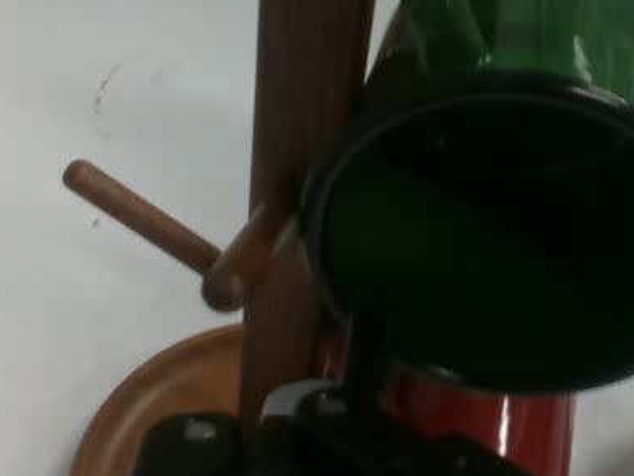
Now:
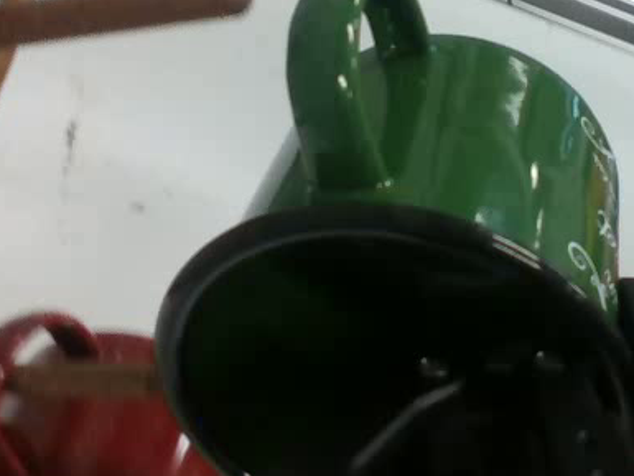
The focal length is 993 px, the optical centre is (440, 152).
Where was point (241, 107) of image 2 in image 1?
hidden
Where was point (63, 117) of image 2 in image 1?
hidden
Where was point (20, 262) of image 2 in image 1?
hidden
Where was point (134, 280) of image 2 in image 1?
hidden
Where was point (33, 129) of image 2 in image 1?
hidden
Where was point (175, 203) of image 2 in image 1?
hidden
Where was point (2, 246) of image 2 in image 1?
hidden
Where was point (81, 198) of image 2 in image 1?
hidden
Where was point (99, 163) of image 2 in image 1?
hidden
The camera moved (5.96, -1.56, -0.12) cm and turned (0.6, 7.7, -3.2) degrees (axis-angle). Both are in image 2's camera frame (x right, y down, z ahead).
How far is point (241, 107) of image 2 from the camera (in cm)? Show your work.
In image 1: hidden, so can't triangulate
Depth by eye ≈ 61.4 cm
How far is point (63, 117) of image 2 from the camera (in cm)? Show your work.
In image 1: hidden, so can't triangulate
Depth by eye ≈ 56.4 cm
